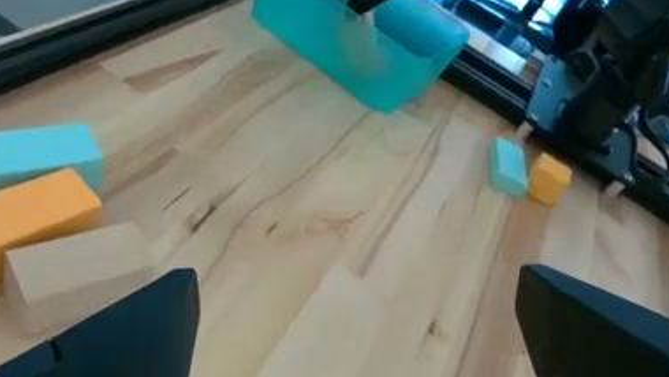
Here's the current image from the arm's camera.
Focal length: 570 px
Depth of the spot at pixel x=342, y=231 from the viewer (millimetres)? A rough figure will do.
386 mm.

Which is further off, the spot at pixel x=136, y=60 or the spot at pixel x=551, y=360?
The spot at pixel x=136, y=60.

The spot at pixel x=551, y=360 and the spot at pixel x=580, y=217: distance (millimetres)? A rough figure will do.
477 mm.

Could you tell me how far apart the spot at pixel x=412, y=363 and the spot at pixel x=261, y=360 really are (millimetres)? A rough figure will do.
94 mm.

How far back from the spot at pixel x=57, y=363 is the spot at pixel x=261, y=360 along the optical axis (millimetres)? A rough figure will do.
227 mm.

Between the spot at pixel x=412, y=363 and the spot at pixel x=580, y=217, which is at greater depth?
The spot at pixel x=580, y=217.

